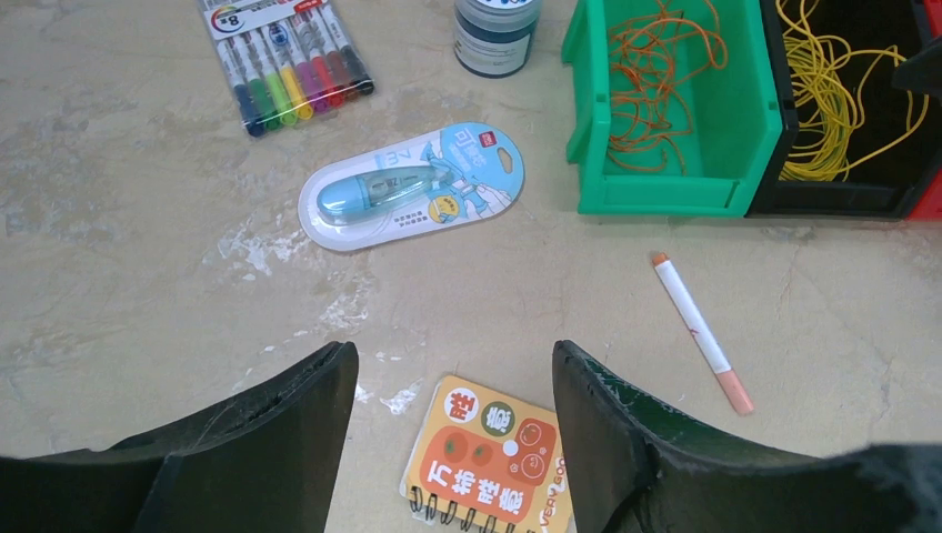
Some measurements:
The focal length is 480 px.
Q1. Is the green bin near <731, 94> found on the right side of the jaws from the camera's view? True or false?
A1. True.

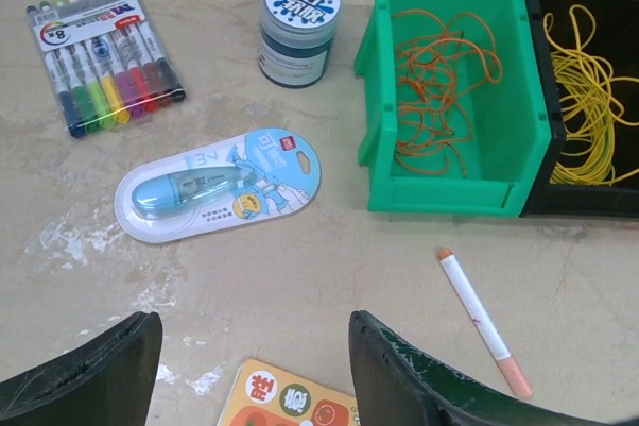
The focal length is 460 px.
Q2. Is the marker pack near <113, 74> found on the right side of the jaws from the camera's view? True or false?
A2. False.

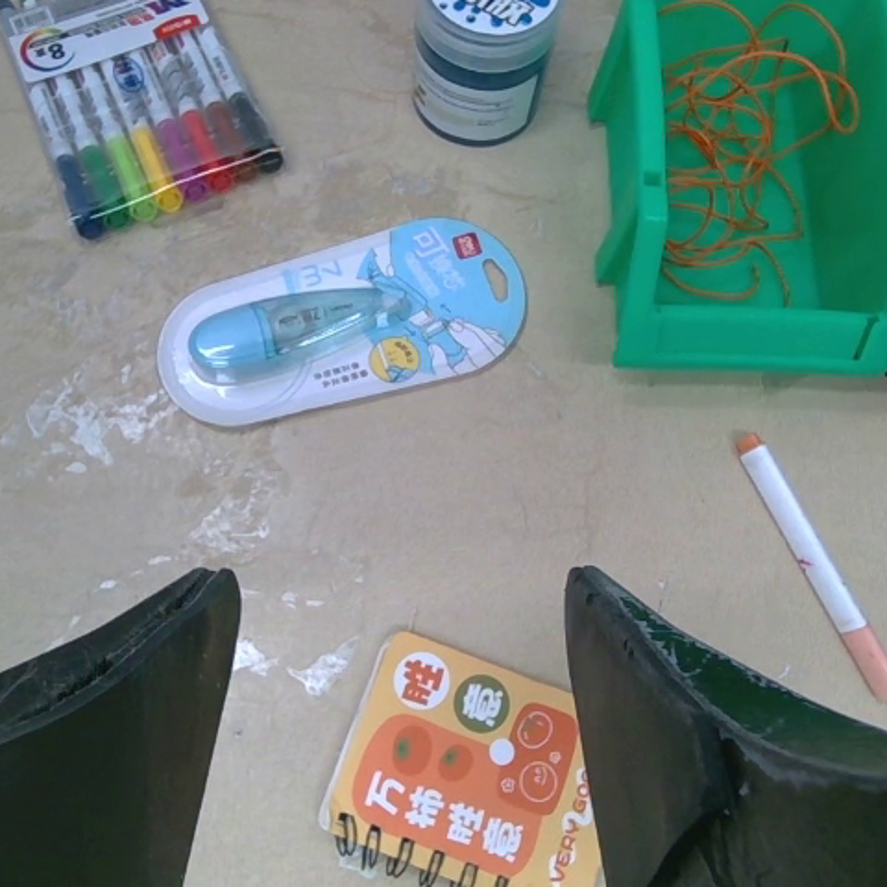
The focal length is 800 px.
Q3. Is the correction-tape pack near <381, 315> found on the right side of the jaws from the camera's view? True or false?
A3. False.

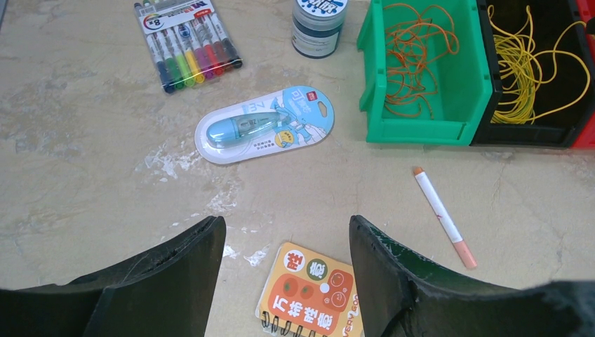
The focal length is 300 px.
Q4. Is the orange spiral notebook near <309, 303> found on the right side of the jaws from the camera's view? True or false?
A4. True.

